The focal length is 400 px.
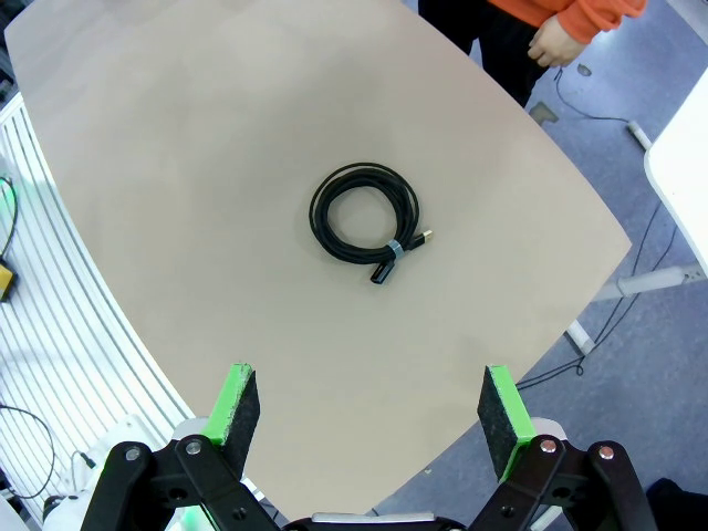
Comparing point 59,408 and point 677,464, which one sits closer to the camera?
point 59,408

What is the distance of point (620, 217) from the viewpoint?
4.736 feet

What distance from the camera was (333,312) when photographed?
0.46 meters

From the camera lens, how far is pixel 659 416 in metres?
1.32

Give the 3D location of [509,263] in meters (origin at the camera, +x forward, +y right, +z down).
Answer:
(0.481, 0.192, -0.015)

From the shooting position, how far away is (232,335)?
45.4 centimetres

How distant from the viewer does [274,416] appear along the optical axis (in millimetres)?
442

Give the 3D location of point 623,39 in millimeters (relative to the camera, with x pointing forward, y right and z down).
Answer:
(1614, 1509, -1335)

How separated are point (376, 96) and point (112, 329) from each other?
1.822 ft

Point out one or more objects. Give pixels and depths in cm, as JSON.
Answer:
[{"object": "loose coil", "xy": [364, 210], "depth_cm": 48.3}, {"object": "table", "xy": [221, 133], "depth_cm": 49.2}]

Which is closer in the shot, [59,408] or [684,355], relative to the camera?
[59,408]

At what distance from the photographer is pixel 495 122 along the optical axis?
0.51m

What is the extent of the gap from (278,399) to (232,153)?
31.3 cm

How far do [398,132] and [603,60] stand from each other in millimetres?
1865

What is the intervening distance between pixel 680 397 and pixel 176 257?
200.0cm

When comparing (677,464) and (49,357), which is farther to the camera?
(677,464)

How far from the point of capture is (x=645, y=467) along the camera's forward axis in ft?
4.23

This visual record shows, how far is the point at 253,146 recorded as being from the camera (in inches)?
19.29
